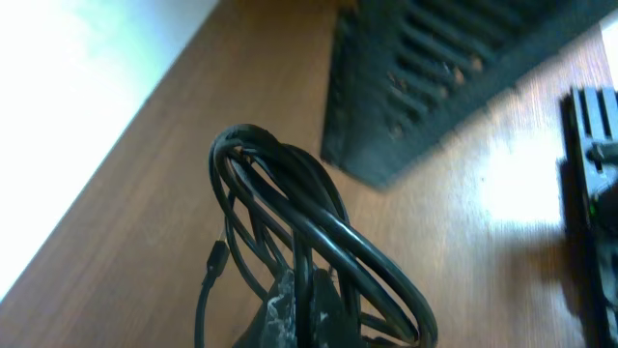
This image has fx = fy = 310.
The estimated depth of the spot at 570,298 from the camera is 32.6 centimeters.
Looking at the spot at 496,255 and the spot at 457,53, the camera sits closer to the spot at 457,53.
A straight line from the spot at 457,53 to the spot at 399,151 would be 2.7 centimeters long.
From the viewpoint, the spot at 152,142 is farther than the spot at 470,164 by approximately 15.6 centimeters.
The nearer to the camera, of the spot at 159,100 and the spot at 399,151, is the spot at 399,151.
